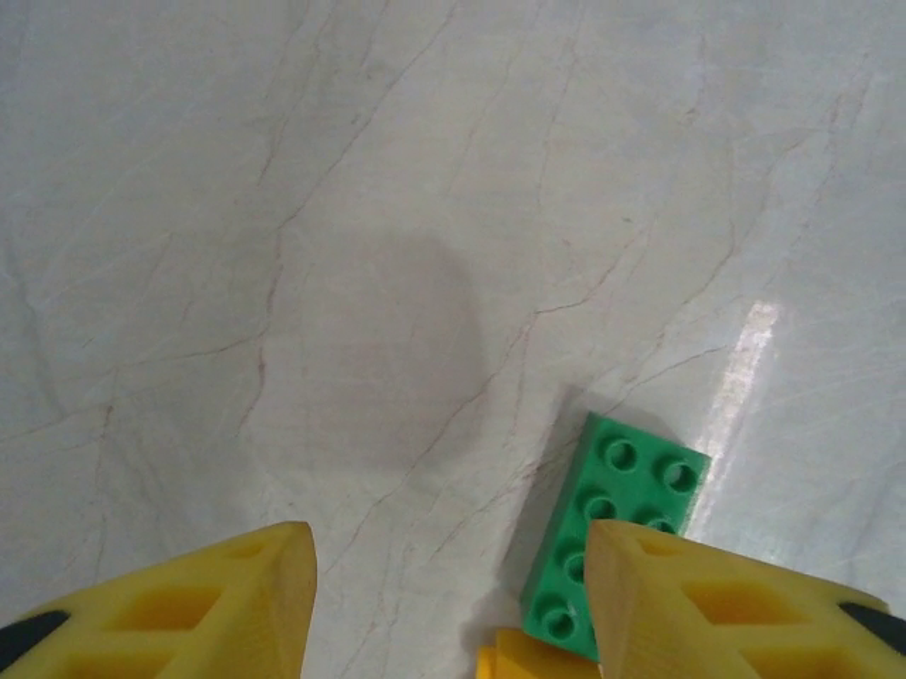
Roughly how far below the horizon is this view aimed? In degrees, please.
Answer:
86
